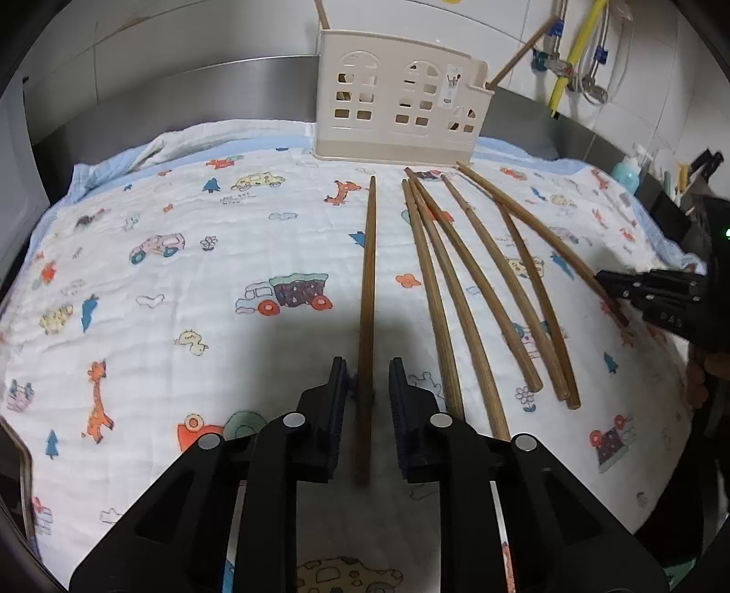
Prompt: For this image, determine the depth of the spot at x=423, y=155. Answer in mm.
Response: 284 millimetres

Prompt: Range to the spot at x=292, y=435 in mm?
Response: 66 millimetres

Prompt: Which object lies further away from the lens, the spot at x=434, y=420 or the spot at x=270, y=270?
Response: The spot at x=270, y=270

Prompt: How far away does the spot at x=560, y=439 sit from the point where this was shot in mm?
Response: 111 millimetres

Prompt: Find the distance between the spot at x=267, y=433 and the camera. Answer in mm.
Response: 64 millimetres

Prompt: Estimate depth: the spot at x=159, y=411. Answer in mm.
Response: 98 millimetres

